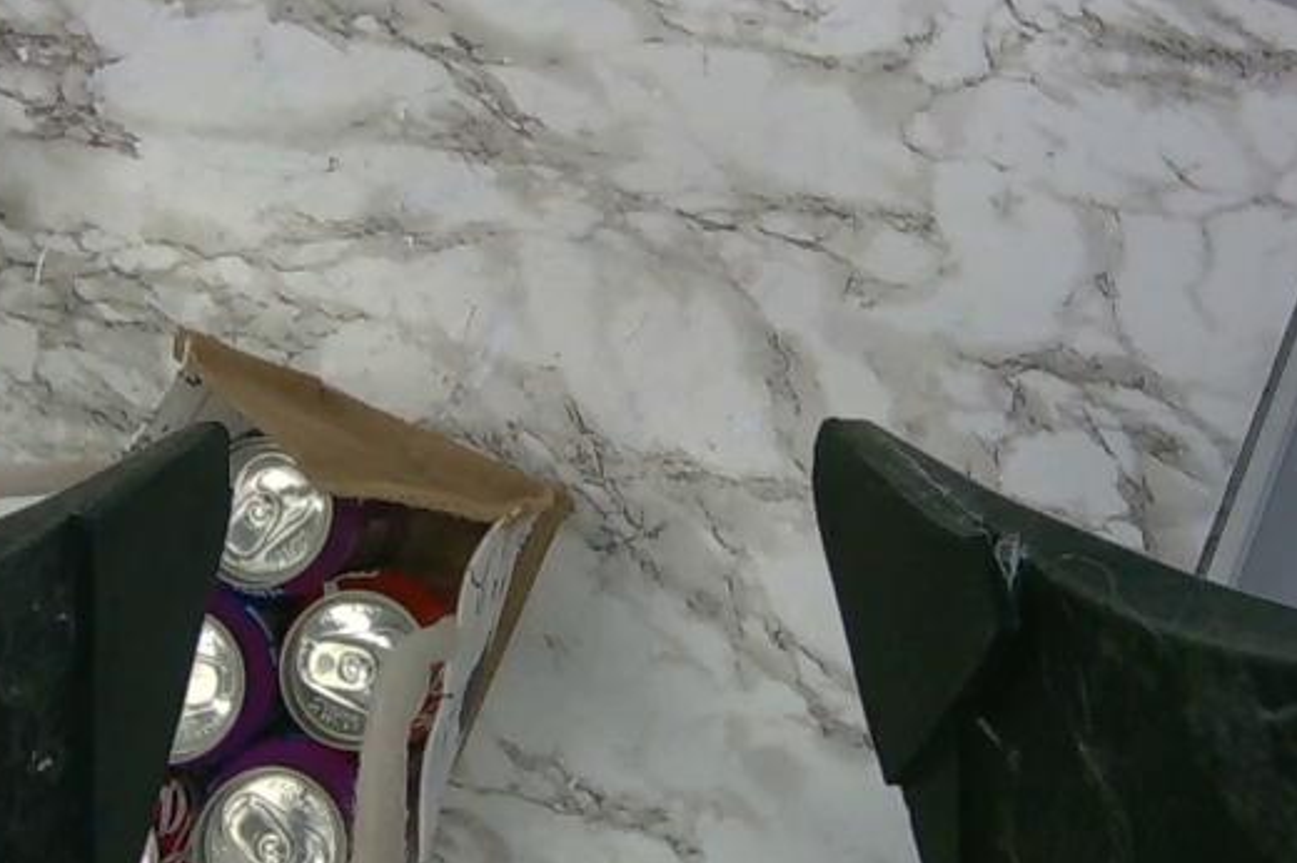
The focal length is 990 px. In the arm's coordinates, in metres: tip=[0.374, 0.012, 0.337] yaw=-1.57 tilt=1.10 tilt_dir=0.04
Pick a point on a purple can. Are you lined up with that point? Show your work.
Purple can: at (233, 697)
Going straight down, the gripper lands at: (586, 506)
Gap right in the image ≈ -0.122 m
Gap up in the image ≈ -0.069 m
Image right, in the arm's axes = (cos(yaw), sin(yaw)) = (cos(-1.57), sin(-1.57)) = (0.001, -1.000)
Image up, in the arm's axes = (-sin(yaw), cos(yaw)) = (1.000, 0.001)
Move = gap right × image right + gap up × image up = -0.122 × (0.001, -1.000) + (-0.069) × (1.000, 0.001) = (-0.069, 0.122) m
Target = tip + move = (0.374, 0.012) + (-0.069, 0.122) = (0.305, 0.134) m
Distance to move = √((-0.069)² + 0.122²) = 0.140 m
Lined up (within 0.02 m)? 0.140 ≥ 0.02, so no
